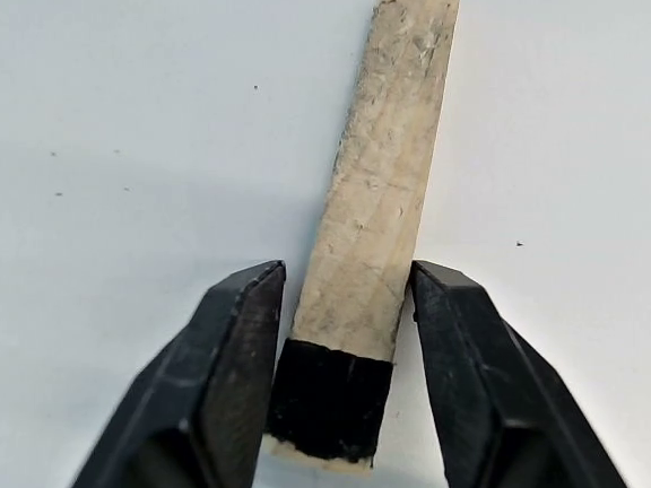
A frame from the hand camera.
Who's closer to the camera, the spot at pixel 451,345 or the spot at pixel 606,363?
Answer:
the spot at pixel 451,345
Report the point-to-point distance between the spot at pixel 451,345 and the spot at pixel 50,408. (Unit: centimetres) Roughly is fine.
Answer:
approximately 11 centimeters
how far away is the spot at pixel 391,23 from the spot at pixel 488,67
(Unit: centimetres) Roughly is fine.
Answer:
approximately 4 centimeters
